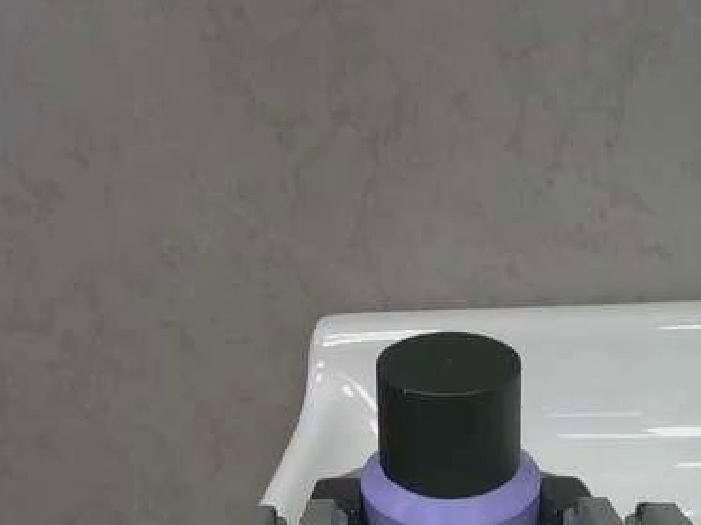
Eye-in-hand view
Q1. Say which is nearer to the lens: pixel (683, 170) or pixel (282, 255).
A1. pixel (683, 170)

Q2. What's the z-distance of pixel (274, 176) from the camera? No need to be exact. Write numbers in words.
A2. three hundred sixty-eight millimetres

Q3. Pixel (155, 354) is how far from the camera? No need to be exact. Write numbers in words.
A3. four hundred thirteen millimetres

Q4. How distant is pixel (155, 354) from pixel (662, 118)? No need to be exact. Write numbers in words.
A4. two hundred eighty-four millimetres

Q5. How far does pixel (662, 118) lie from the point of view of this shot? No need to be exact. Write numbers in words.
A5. three hundred twenty-three millimetres

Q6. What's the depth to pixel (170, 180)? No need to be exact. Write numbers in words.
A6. three hundred seventy-nine millimetres

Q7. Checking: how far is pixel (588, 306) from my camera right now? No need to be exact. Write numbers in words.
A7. three hundred forty-six millimetres

